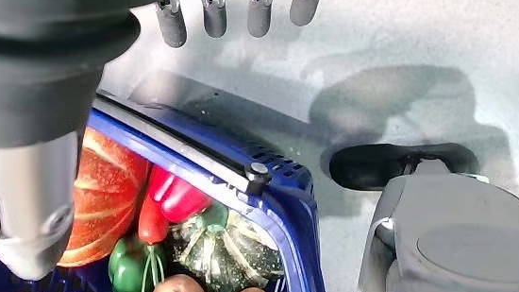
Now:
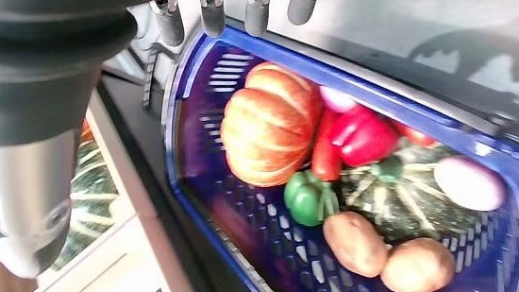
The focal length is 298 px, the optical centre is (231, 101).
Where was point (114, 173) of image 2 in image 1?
out of view
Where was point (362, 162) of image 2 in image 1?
[184, 216]
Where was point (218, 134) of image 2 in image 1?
hidden
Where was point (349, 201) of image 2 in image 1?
[181, 261]
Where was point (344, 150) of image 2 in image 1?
[164, 206]
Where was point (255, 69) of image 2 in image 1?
hidden
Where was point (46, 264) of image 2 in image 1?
on the gripper
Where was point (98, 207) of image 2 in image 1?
out of view
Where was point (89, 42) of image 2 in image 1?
on the gripper
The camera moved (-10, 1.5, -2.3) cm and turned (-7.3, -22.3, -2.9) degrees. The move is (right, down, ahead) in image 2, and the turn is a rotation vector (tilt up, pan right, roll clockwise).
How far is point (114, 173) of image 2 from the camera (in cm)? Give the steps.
Same point in image 1: out of view, so can't triangulate
Estimated depth ~ 50.6 cm
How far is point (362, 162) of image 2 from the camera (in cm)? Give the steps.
Same point in image 1: (184, 216)
Lens distortion: small
With the camera's turn undone = (184, 216) rotated by (7.3, 22.3, 2.9) degrees = (297, 175)
Disparity in x = 297 - 362 = -65 px
Pixels from centre = 297 - 231 = 66 px
Depth = (focal length * move right - pixels from centre * move ahead) / disparity = (298 * (-10) - 66 * (-2.3)) / (-65) = (-2980 - (-151.8)) / (-65) = -2828.2 / (-65) = 43.5 cm
